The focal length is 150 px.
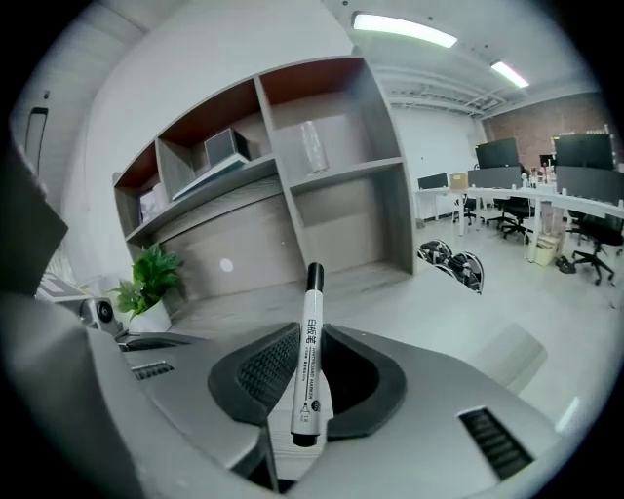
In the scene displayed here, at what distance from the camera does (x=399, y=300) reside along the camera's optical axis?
10.59 inches

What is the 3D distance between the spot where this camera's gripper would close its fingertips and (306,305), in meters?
0.013

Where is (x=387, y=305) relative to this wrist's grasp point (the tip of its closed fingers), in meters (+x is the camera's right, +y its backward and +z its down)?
(0.159, -0.162, 0.061)

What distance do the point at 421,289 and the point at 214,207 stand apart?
1.944 ft

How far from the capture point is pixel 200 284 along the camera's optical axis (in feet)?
1.647

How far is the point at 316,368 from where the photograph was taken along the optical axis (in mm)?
90

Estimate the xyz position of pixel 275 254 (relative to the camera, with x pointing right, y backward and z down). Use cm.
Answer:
(-11.7, -46.0, 1.8)

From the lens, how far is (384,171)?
328 millimetres

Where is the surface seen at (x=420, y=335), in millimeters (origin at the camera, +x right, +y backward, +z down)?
(170, -181, 137)

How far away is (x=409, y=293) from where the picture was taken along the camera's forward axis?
27.6 centimetres

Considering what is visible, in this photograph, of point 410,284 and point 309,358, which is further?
point 410,284

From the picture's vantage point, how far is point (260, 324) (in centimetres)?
31.5

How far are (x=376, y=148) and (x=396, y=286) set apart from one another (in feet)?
1.166

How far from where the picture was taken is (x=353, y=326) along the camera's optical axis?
0.248 metres

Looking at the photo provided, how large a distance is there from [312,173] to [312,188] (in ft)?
0.147

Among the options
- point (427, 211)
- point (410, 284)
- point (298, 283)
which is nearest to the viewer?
point (410, 284)

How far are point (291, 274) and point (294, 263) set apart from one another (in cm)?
4.1

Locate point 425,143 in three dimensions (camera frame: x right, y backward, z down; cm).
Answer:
(245.8, -231.0, -229.1)

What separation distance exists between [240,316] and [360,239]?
412 mm

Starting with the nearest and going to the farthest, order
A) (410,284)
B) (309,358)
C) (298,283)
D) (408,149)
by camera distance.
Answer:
(309,358)
(410,284)
(298,283)
(408,149)

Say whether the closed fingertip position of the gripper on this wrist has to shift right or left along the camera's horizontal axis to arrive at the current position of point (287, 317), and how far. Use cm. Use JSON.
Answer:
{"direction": "left", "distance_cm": 5.1}

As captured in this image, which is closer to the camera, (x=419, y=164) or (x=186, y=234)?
(x=186, y=234)

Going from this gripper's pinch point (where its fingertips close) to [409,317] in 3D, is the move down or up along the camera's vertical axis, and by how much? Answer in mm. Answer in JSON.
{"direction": "down", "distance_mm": 70}

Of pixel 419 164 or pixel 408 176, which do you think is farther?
pixel 419 164

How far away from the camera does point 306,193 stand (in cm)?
40.3

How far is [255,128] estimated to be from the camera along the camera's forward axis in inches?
13.50

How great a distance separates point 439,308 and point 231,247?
0.572 metres
